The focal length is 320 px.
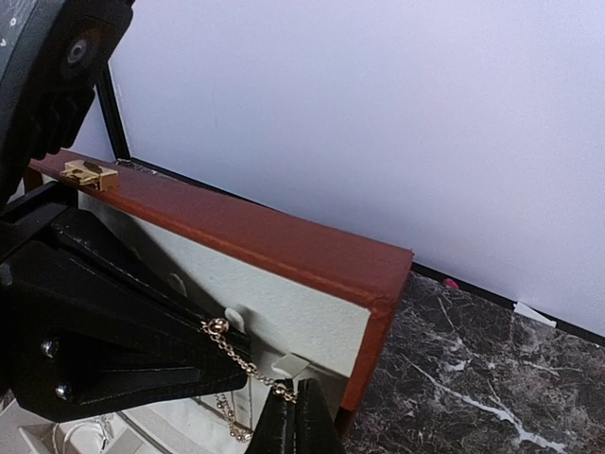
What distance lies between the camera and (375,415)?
237mm

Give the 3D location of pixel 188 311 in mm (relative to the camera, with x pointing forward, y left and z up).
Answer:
(94, 33, -26)

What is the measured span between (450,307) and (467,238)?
0.277ft

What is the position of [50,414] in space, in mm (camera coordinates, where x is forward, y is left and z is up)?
(77, 84, -65)

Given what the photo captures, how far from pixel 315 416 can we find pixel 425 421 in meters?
0.225

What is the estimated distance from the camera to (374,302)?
0.065m

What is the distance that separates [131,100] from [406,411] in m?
0.702

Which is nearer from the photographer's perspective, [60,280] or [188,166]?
[60,280]

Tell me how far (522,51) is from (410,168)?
0.178 meters

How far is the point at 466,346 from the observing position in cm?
28.1

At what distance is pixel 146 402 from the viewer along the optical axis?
0.299ft

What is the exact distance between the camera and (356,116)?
13.73 inches

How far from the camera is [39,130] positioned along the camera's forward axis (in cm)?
6.2

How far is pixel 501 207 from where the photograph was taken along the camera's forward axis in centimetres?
30.2

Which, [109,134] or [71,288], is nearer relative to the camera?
[71,288]

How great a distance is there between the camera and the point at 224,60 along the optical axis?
405 millimetres

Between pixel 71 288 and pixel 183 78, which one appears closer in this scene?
pixel 71 288

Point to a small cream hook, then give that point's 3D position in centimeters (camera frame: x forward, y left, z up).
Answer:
(236, 317), at (9.8, 1.8, -2.8)
